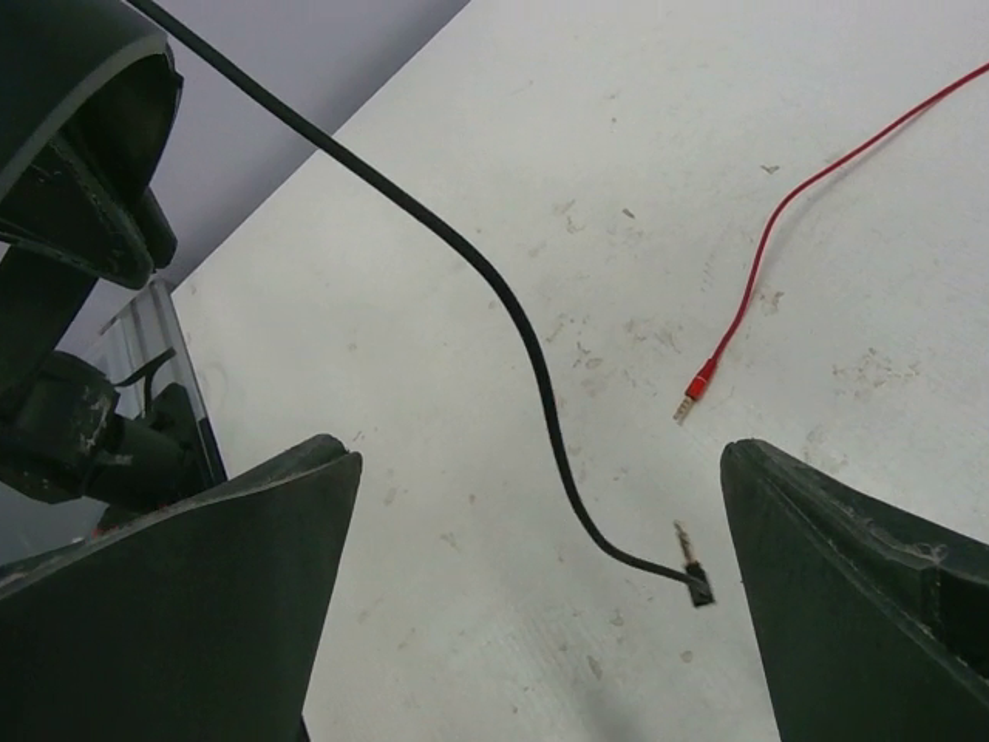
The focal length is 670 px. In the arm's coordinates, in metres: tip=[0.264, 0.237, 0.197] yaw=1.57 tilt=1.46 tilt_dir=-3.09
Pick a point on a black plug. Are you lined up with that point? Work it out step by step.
Black plug: pixel (702, 594)
Spot straight below the gripper: (744, 623)
Gap right in the image ≈ -0.017 m
Gap up in the image ≈ 0.015 m
Image right, in the arm's axes = (cos(yaw), sin(yaw)) = (cos(1.57), sin(1.57)) = (0.001, 1.000)
Image up, in the arm's axes = (-sin(yaw), cos(yaw)) = (-1.000, 0.001)
Move = gap right * image right + gap up * image up = -0.017 * (0.001, 1.000) + 0.015 * (-1.000, 0.001) = (-0.015, -0.017) m
Goal = tip + move = (0.264, 0.237) + (-0.015, -0.017) = (0.249, 0.220) m
Length of the move = sqrt((-0.015)^2 + (-0.017)^2) = 0.023 m
Lined up (within 0.02 m)? 0.023 >= 0.02, so no
